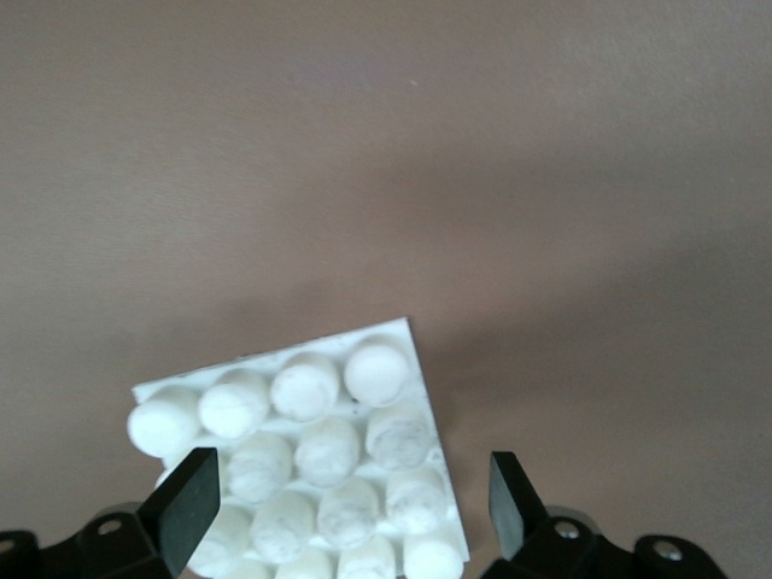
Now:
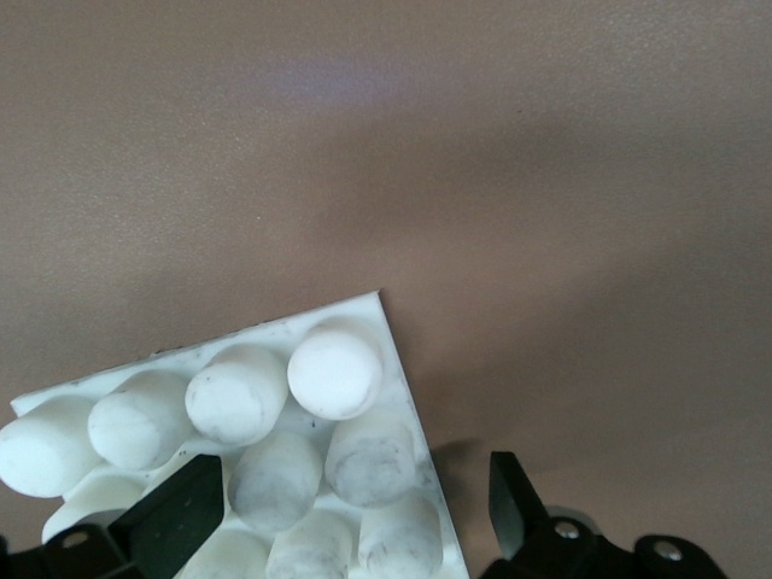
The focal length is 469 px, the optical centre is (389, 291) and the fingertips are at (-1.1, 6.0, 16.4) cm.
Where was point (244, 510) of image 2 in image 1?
[307, 471]
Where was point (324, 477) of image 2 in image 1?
[364, 448]
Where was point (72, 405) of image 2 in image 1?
[183, 392]
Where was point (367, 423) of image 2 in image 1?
[397, 411]
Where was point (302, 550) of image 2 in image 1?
[346, 502]
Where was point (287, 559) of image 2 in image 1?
[335, 508]
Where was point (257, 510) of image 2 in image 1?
[317, 471]
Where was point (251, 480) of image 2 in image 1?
[313, 449]
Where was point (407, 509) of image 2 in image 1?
[423, 473]
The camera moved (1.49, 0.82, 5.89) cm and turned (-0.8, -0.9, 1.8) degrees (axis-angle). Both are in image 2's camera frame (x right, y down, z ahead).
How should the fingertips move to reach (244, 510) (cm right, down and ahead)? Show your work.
In image 1: (307, 471)
Lens distortion: small
With the camera's turn undone = (307, 471) rotated by (0.8, 0.9, -1.8) degrees = (321, 465)
Disparity in x = 321 - 244 = 77 px
Pixels from centre = 321 - 389 = -68 px
Depth = (focal length * move right - pixels from centre * move ahead) / disparity = (469 * 1.49 - (-68) * 5.89) / 77 = (698.81 - (-400.52)) / 77 = 1099.33 / 77 = 14.3 cm
Right of the camera = (x - centre x) * depth / focal length = (244 - 389) * 14.3 / 469 = -4.4 cm
Down from the camera = (y - centre y) * depth / focal length = (510 - 291) * 14.3 / 469 = 6.7 cm
From the fingertips = (right, down, depth) - fingertips = (-4.4, 6.7, 14.3) - (-1.1, 6.0, 16.4) = (-3.3, 0.7, -2.1) cm
Is that point where the fingertips would close? maybe
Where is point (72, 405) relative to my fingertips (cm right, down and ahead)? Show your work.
In image 1: (183, 392)
Lens distortion: small
With the camera's turn undone = (183, 392) rotated by (0.8, 0.9, -1.8) degrees = (195, 391)
Disparity in x = 195 - 72 = 123 px
Pixels from centre = 195 - 389 = -194 px
Depth = (focal length * move right - pixels from centre * move ahead) / disparity = (469 * 1.49 - (-194) * 5.89) / 123 = (698.81 - (-1142.66)) / 123 = 1841.47 / 123 = 15.0 cm
Right of the camera ~ -10.3 cm
Down from the camera ~ 3.7 cm
From the fingertips = (right, down, depth) - fingertips = (-10.3, 3.7, 15.0) - (-1.1, 6.0, 16.4) = (-9.2, -2.3, -1.4) cm
Is that point where the fingertips would close? no
